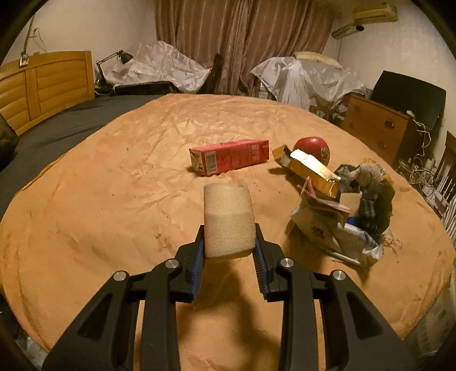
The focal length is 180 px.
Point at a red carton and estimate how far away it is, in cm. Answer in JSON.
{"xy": [231, 157], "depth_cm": 27.7}
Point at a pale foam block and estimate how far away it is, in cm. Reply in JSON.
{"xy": [228, 221], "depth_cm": 10.6}
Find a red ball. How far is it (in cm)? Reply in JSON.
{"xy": [312, 145], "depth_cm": 28.8}
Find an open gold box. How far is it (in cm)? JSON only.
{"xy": [311, 168], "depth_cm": 24.1}
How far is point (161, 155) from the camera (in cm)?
31.2
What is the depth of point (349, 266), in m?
0.153
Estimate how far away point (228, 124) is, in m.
0.521
